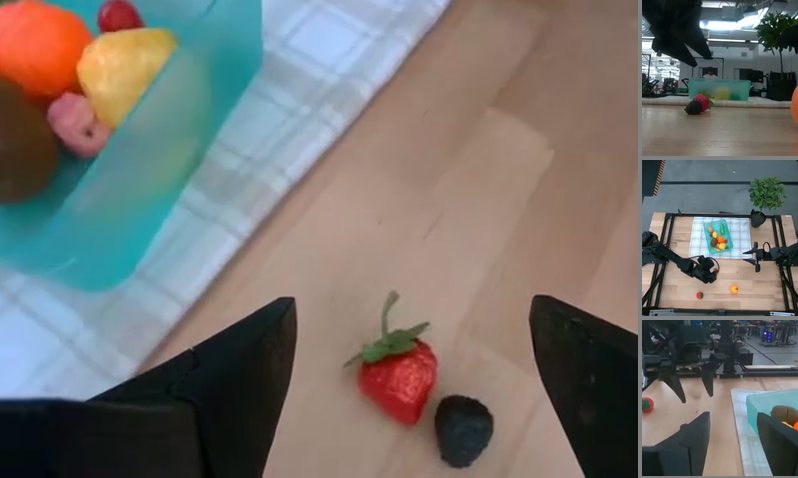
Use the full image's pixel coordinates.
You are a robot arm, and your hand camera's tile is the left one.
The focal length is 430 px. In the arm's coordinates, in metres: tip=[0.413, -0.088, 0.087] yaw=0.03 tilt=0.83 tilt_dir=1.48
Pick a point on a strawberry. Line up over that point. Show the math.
Strawberry: pixel (399, 379)
Where the gripper would land: (368, 370)
Error right in the image ≈ 0.011 m
Error up in the image ≈ -0.003 m
Image right, in the arm's axes = (cos(yaw), sin(yaw)) = (cos(0.03), sin(0.03)) = (1.000, 0.030)
Image up, in the arm's axes = (-sin(yaw), cos(yaw)) = (-0.030, 1.000)
Move = error right × image right + error up × image up = 0.011 × (1.000, 0.030) + (-0.003) × (-0.030, 1.000) = (0.011, -0.003) m
Target = tip + move = (0.413, -0.088) + (0.011, -0.003) = (0.424, -0.091) m
Length of the move = √(0.011² + (-0.003)²) = 0.011 m
Lined up to begin with (within 0.02 m)? 0.011 < 0.02, so yes
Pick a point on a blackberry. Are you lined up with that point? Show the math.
Blackberry: pixel (463, 429)
Where the gripper would land: (368, 370)
Error right in the image ≈ 0.038 m
Error up in the image ≈ -0.021 m
Image right, in the arm's axes = (cos(yaw), sin(yaw)) = (cos(0.03), sin(0.03)) = (1.000, 0.030)
Image up, in the arm's axes = (-sin(yaw), cos(yaw)) = (-0.030, 1.000)
Move = error right × image right + error up × image up = 0.038 × (1.000, 0.030) + (-0.021) × (-0.030, 1.000) = (0.039, -0.020) m
Target = tip + move = (0.413, -0.088) + (0.039, -0.020) = (0.452, -0.108) m
Length of the move = √(0.039² + (-0.020)²) = 0.044 m
Lined up (within 0.02 m)? 0.044 ≥ 0.02, so no
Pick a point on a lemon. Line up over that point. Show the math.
Lemon: pixel (123, 71)
Where the gripper would land: (368, 370)
Error right in the image ≈ -0.112 m
Error up in the image ≈ 0.122 m
Image right, in the arm's axes = (cos(yaw), sin(yaw)) = (cos(0.03), sin(0.03)) = (1.000, 0.030)
Image up, in the arm's axes = (-sin(yaw), cos(yaw)) = (-0.030, 1.000)
Move = error right × image right + error up × image up = -0.112 × (1.000, 0.030) + 0.122 × (-0.030, 1.000) = (-0.116, 0.119) m
Target = tip + move = (0.413, -0.088) + (-0.116, 0.119) = (0.297, 0.031) m
Length of the move = √((-0.116)² + 0.119²) = 0.166 m
Lined up to begin with (within 0.02 m)? 0.166 ≥ 0.02, so no
